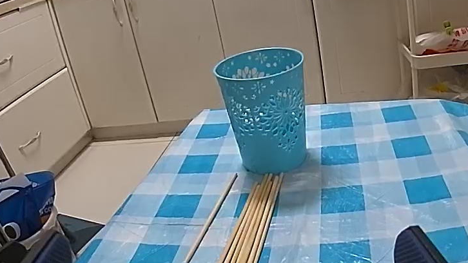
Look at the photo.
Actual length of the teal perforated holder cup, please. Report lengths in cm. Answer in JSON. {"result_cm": 19.6}
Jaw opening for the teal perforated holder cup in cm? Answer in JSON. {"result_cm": 10.7}
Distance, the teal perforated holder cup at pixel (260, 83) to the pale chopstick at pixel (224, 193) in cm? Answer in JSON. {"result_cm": 16.6}
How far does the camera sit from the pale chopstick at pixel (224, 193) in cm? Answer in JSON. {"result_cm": 55.8}
